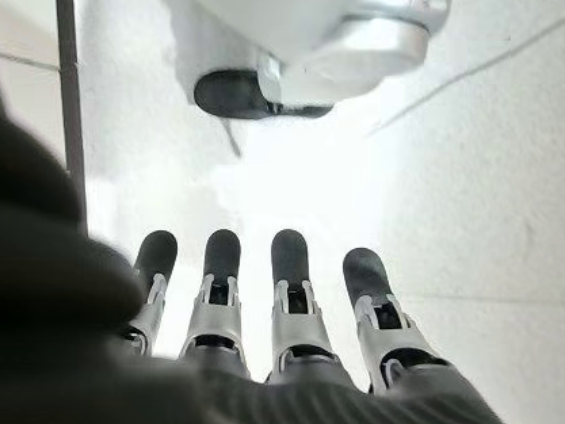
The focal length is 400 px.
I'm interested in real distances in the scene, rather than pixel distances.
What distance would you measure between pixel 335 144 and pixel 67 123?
1.075 ft

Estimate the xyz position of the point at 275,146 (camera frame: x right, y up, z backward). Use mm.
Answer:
(-10, 81, -517)

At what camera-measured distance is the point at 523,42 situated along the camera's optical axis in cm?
55.2

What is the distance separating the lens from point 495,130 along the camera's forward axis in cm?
56.8

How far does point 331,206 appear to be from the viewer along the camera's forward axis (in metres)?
0.540

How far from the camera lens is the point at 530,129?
57.7 cm

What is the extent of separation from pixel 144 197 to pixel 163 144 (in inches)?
2.88

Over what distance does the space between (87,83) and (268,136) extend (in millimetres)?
234

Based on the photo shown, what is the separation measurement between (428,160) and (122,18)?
1.369 ft

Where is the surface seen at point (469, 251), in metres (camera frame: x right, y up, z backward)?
(0.247, -0.055, -0.583)

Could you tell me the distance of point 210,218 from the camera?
52.2cm

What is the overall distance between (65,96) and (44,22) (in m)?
0.077

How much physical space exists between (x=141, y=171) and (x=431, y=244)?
39.5 centimetres

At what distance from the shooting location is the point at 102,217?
50.3cm

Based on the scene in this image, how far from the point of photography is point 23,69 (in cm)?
36.4

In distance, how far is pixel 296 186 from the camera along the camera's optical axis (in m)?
0.529

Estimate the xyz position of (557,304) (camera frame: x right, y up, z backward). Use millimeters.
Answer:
(381, -132, -621)

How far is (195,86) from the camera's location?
483mm
